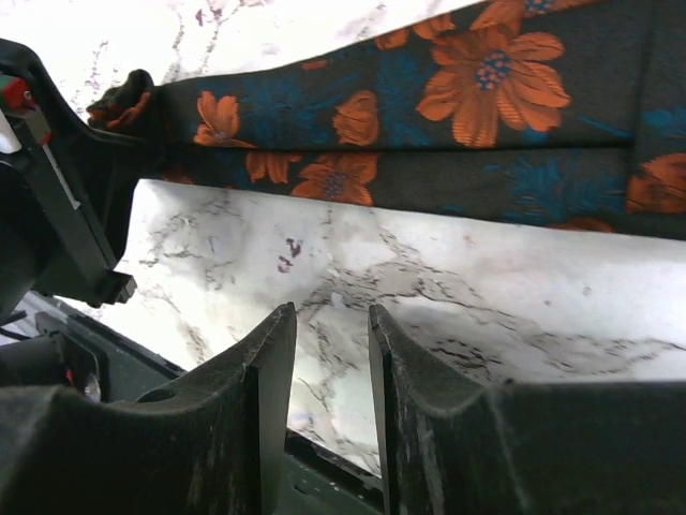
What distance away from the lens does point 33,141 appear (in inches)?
4.65

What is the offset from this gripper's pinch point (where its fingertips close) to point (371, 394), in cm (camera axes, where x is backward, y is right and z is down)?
(-2.4, 1.6, 3.6)

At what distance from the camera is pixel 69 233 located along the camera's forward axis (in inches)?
5.54

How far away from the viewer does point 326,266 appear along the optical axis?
181 mm

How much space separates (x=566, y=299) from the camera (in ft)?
0.39

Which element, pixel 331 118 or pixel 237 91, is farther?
pixel 237 91

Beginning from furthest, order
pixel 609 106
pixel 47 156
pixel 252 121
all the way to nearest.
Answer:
1. pixel 252 121
2. pixel 47 156
3. pixel 609 106

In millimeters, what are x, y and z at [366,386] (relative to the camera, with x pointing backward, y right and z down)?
(-175, 8, 52)

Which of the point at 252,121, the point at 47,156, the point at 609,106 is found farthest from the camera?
the point at 252,121

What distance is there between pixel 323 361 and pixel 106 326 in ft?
0.90

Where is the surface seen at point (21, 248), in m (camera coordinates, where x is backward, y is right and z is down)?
(-0.132, -0.103, -0.004)

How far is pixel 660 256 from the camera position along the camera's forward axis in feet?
0.34

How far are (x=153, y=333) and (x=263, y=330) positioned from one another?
0.22 metres

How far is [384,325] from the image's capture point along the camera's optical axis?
12.0 centimetres

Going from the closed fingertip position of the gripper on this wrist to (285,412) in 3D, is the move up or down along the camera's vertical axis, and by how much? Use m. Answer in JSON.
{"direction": "down", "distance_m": 0.028}

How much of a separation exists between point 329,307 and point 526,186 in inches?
3.84

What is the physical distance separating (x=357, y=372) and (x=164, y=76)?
0.678 ft

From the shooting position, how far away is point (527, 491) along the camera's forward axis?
0.094ft

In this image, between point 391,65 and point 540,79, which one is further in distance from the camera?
point 391,65

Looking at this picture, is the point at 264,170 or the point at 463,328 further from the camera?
the point at 264,170

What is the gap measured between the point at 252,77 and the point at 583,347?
0.502ft

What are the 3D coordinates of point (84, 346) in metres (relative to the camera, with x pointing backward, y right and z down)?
(-0.389, -0.245, 0.080)

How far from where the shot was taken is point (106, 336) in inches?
14.59

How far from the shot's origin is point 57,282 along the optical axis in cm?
15.4

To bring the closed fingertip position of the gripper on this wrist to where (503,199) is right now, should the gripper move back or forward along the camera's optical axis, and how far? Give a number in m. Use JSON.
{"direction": "back", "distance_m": 0.029}

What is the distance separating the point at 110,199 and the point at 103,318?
22.2 centimetres

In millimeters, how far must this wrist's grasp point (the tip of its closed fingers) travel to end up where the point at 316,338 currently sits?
45
